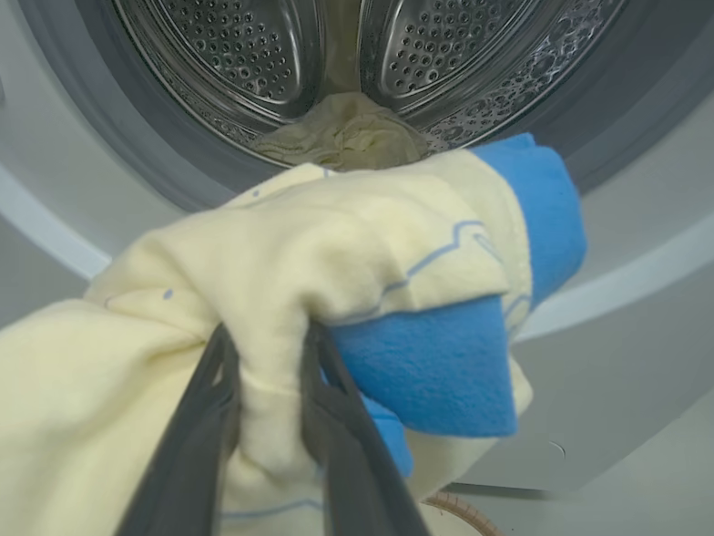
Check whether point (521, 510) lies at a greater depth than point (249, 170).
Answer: yes
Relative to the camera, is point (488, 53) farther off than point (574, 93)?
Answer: yes
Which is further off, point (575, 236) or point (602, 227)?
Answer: point (602, 227)
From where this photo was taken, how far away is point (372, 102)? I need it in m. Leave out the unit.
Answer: 0.539
